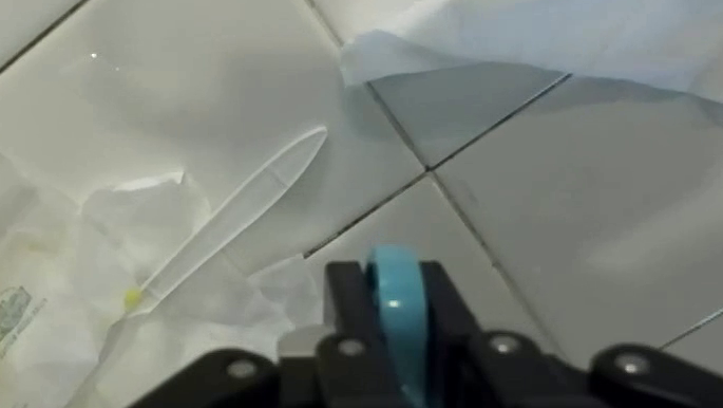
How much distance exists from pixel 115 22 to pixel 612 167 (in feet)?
0.55

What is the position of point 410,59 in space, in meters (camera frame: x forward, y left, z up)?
(0.238, -0.014, 0.043)

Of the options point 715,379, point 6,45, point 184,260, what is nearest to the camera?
point 715,379

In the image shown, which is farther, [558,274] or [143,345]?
[558,274]

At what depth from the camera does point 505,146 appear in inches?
10.41

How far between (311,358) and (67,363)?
0.15m

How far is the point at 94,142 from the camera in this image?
0.804 feet

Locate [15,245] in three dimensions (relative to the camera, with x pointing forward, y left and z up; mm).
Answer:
(249, 117, -14)

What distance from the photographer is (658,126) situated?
0.27 m

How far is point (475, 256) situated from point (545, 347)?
0.153 feet

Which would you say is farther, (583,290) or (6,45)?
(583,290)

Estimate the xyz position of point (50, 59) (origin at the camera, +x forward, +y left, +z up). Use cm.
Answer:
(23.4, 9.8, 4.6)

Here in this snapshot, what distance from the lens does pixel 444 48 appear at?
0.21m

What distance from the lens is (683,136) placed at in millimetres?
271

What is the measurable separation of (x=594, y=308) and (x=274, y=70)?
0.469ft

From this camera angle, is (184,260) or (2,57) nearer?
(2,57)

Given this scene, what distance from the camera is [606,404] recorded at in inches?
4.62

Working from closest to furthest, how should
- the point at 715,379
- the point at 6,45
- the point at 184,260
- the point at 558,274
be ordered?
the point at 715,379, the point at 6,45, the point at 184,260, the point at 558,274

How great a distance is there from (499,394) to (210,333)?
17.3 cm

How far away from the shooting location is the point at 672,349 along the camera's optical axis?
0.30 metres

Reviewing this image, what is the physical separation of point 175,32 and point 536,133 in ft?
0.40

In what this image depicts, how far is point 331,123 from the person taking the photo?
254 mm

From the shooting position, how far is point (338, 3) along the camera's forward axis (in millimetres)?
240
